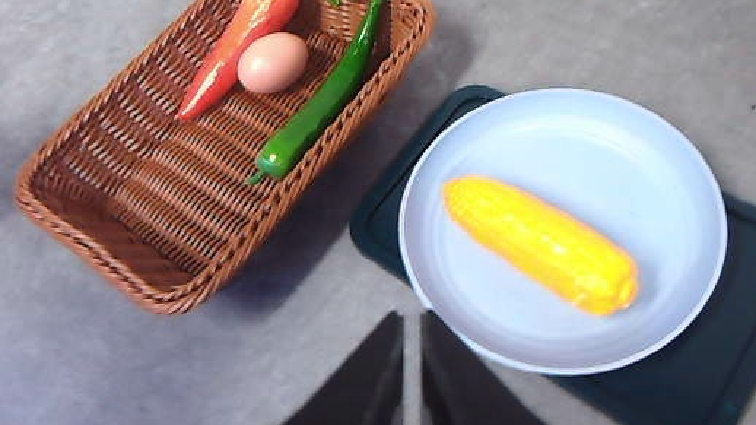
- Which side of the pinkish egg @ 273,62 needs a block so the orange-yellow corn can't slide sideways into it, right or left, from the camera's view?
(a) right (b) left
- a
- If the orange-yellow corn is handed over to where the green pepper @ 317,108 sits, which way does it travel in the image, left or right?
(a) left (b) right
- a
- After flipping this image so left swaps with right, is the red-orange carrot on the left or right?
(a) left (b) right
- b
- Is a rightward sweep from the image centre the one that risks meeting the flat black tray @ 747,322?
(a) yes (b) no
- a
